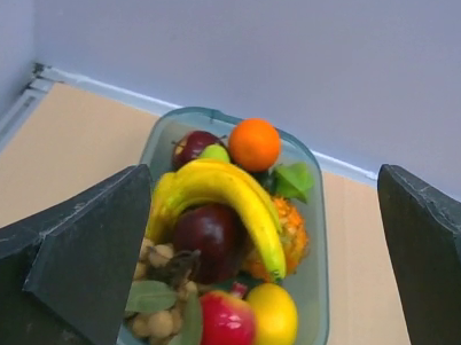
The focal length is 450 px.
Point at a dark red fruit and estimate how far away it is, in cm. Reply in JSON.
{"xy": [211, 229], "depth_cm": 48.0}
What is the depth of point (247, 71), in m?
0.722
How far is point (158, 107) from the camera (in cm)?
76.9
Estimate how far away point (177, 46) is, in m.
0.703
